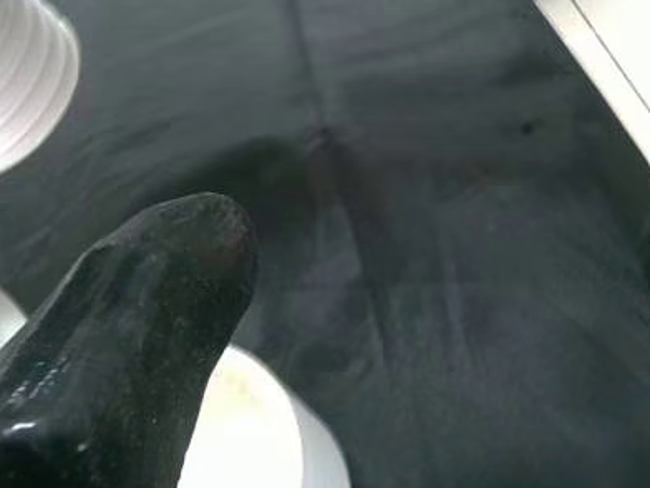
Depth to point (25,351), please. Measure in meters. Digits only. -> 0.065
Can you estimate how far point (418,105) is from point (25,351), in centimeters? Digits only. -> 21.1
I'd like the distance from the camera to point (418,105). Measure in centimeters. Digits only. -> 25.6
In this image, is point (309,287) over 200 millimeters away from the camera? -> Yes
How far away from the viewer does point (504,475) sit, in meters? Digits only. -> 0.189
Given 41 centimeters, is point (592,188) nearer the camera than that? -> Yes
